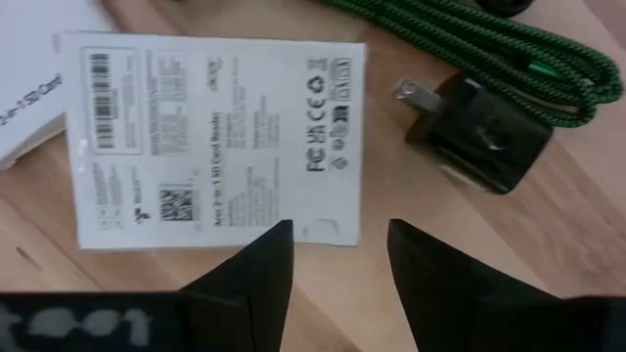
Operator: gripper needs to back off from the white packet — up or down in the frame?
Options: down | up
Robot: down
Operator: To bring the white packet to the black plug block at pixel (478, 137), should the robot move it toward the left or the right side of the image?
Options: right | left
Robot: right
Operator: moving the gripper 50 millimeters forward: do the fingertips end up short of the white packet?
Options: Yes | No
Robot: No
